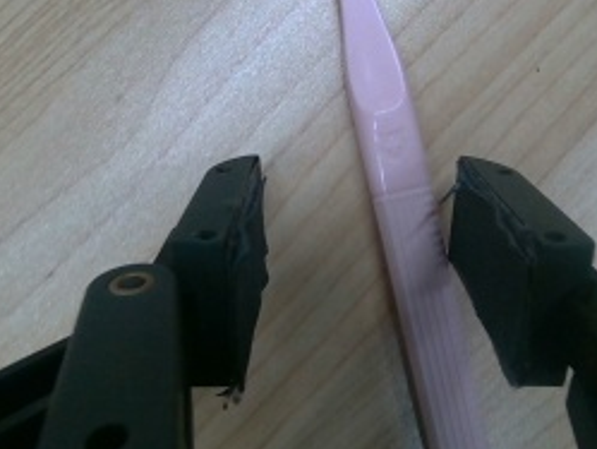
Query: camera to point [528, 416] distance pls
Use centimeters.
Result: 11.9 centimeters.
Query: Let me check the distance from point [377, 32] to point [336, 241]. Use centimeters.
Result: 4.6 centimeters.
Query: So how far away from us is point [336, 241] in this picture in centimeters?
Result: 11.4 centimeters.
